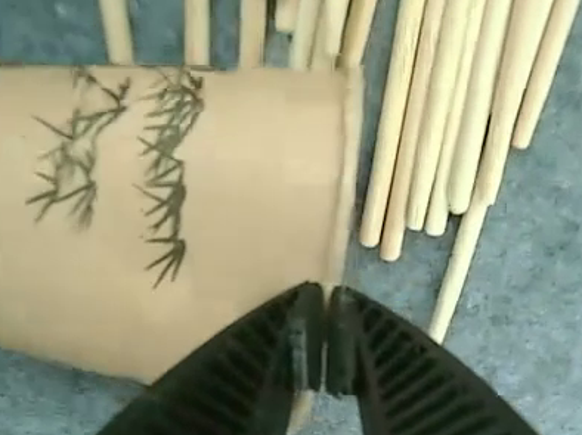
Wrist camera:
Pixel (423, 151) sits 0.166 metres from the camera.
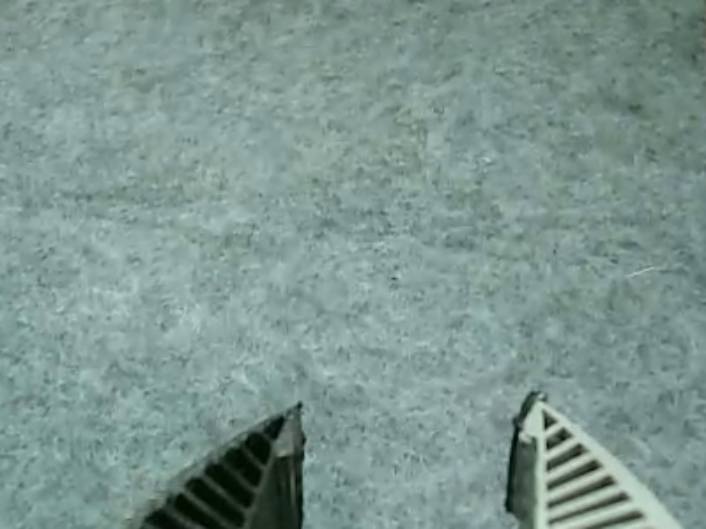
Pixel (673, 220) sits 0.197 metres from the camera.
